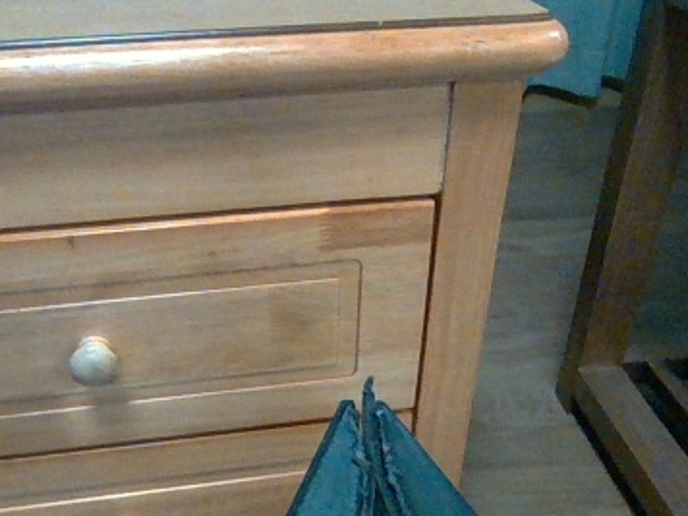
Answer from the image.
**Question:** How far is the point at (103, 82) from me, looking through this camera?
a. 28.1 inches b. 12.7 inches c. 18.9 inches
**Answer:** b

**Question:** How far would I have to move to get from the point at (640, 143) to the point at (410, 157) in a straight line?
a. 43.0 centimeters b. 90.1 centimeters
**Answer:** a

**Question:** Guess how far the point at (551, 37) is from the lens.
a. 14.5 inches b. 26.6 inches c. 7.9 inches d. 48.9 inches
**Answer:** a

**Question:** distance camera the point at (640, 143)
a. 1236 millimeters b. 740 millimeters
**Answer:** b

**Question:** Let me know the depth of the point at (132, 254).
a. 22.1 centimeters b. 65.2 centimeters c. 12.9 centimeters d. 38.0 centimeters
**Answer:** d

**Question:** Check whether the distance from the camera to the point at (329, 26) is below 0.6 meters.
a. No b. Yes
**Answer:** b

